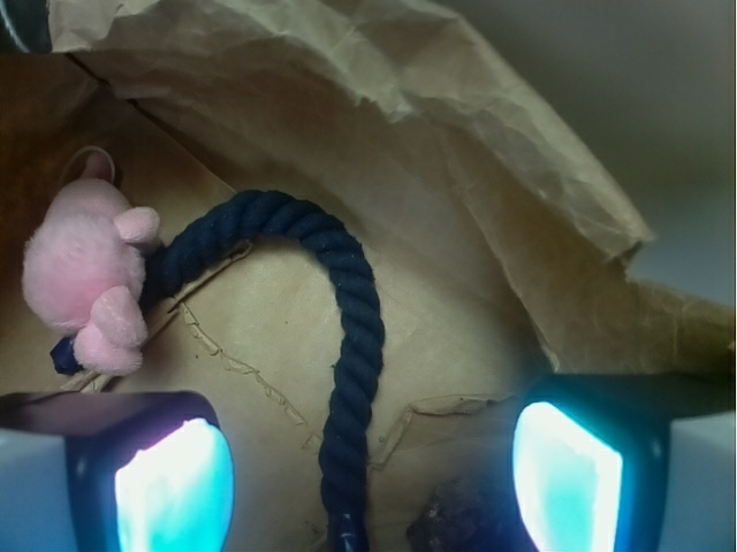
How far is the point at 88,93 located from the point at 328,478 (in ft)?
0.608

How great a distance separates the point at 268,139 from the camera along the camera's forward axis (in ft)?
0.528

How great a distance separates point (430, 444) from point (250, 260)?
10.4 centimetres

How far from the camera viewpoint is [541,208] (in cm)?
8.5

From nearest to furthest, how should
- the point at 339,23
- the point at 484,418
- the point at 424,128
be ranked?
the point at 339,23
the point at 424,128
the point at 484,418

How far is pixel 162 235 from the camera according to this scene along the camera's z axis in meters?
0.166

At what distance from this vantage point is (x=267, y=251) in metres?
0.165

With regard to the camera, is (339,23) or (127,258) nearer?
(339,23)

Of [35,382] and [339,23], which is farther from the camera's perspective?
[35,382]

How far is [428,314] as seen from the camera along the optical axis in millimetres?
153

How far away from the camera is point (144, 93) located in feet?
0.526

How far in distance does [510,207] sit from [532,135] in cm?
3.1

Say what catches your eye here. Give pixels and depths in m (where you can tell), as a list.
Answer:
- navy rope (352, 378)
- pink bunny (85, 280): 0.117 m

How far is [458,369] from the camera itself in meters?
0.147

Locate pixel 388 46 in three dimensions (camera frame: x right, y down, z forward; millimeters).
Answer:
(8, -51, 80)

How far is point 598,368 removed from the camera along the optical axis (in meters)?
0.088

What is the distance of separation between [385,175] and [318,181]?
3.1 cm

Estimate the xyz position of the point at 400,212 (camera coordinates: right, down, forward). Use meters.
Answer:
(0.020, -0.027, 0.150)
